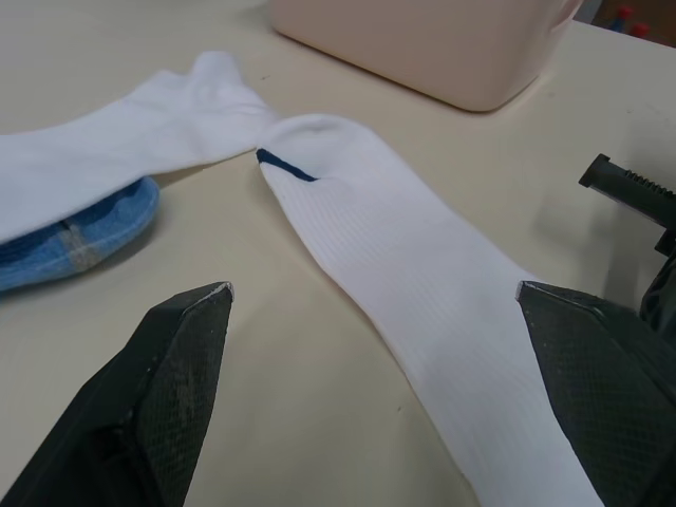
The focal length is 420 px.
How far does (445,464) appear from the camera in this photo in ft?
0.408

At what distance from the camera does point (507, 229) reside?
20.3 cm

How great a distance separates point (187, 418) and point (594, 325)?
0.237ft

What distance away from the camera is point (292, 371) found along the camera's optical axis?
0.141 meters

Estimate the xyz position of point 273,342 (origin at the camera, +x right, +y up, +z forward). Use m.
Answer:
(-0.023, -0.032, 0.149)

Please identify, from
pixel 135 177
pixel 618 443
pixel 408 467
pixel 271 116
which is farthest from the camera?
pixel 271 116

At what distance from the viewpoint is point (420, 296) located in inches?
6.52

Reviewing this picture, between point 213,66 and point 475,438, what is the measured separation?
262 mm

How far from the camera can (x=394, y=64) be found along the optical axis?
0.303m

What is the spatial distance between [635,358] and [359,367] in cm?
9.4

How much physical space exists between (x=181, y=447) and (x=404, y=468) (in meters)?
0.077

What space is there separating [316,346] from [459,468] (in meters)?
0.060

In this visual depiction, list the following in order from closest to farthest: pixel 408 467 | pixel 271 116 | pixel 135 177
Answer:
pixel 408 467, pixel 135 177, pixel 271 116

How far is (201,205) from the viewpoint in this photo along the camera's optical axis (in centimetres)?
19.4

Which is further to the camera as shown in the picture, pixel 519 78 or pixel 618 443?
pixel 519 78

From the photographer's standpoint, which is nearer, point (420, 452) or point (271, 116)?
point (420, 452)

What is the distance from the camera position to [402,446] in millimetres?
127

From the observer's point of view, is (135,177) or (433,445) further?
(135,177)

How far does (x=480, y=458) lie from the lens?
0.413 ft

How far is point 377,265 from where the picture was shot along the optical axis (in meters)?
0.175

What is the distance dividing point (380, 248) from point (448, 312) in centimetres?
4.0

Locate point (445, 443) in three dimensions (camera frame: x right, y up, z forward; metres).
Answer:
(0.033, -0.059, 0.129)

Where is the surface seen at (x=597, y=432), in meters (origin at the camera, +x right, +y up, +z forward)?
(0.044, -0.031, 0.070)
